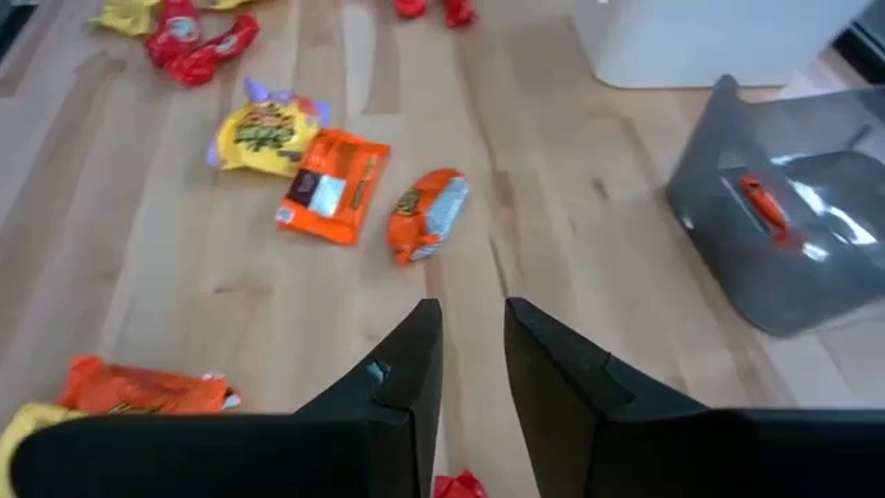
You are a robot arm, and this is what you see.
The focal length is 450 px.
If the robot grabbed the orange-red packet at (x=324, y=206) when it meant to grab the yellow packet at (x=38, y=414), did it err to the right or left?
right
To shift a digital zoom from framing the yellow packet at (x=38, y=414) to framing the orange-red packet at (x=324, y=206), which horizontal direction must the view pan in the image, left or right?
right
